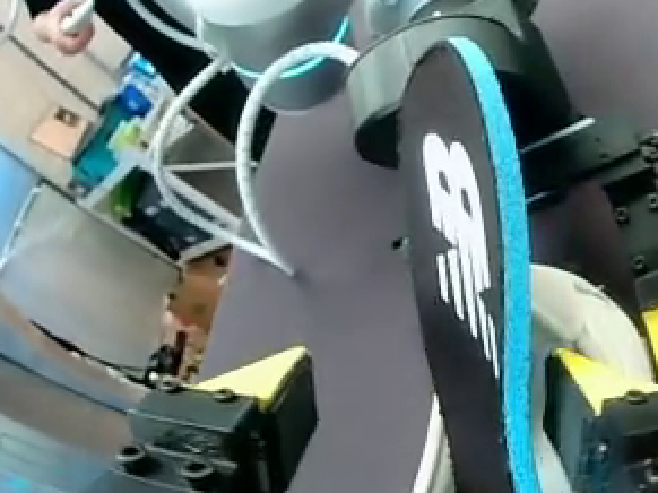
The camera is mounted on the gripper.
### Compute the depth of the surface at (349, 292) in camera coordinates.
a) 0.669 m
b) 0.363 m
b

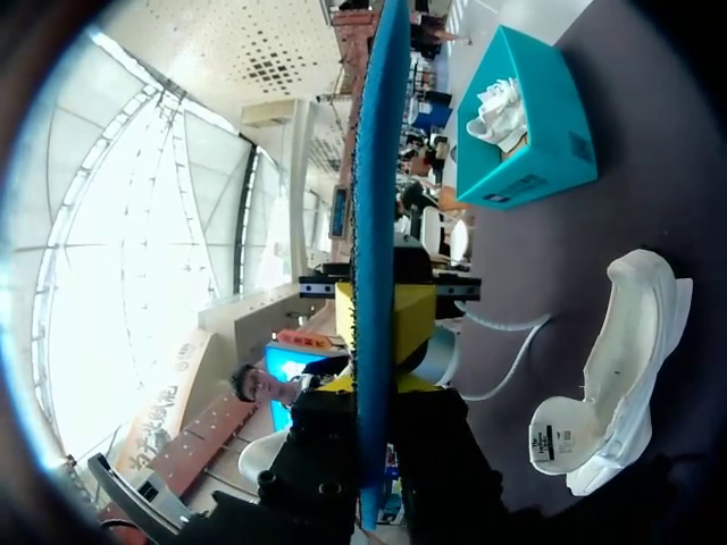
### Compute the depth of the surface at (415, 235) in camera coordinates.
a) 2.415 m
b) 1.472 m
a

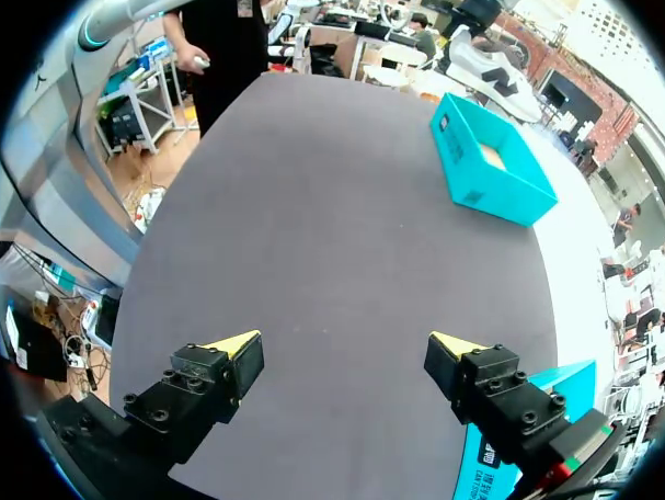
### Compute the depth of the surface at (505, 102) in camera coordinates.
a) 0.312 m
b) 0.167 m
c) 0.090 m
a

